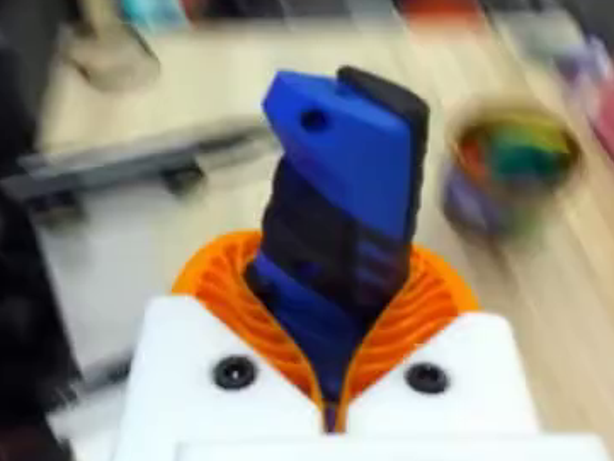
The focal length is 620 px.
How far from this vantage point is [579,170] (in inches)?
25.38

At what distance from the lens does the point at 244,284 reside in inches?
6.65

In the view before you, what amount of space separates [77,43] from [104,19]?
0.267 m

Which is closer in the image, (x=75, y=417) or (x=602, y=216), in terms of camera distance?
(x=75, y=417)

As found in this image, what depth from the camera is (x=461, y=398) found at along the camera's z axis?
132 mm

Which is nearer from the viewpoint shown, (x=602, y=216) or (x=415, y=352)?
(x=415, y=352)

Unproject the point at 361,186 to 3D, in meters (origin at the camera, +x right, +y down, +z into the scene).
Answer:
(0.014, -0.011, 0.159)

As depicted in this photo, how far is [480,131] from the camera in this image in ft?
2.296

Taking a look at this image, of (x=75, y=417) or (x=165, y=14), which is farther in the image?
(x=165, y=14)

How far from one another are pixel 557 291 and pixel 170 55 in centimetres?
56.4

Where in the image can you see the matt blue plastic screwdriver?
(342, 187)

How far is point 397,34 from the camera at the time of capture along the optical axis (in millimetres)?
930

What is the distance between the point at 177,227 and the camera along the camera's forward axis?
650 millimetres

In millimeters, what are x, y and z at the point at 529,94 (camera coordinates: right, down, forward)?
(316, -193, 872)

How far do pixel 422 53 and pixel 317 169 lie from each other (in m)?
0.812

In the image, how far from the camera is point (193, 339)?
0.481ft

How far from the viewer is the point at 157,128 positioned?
739 millimetres

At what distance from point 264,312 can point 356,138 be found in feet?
0.168
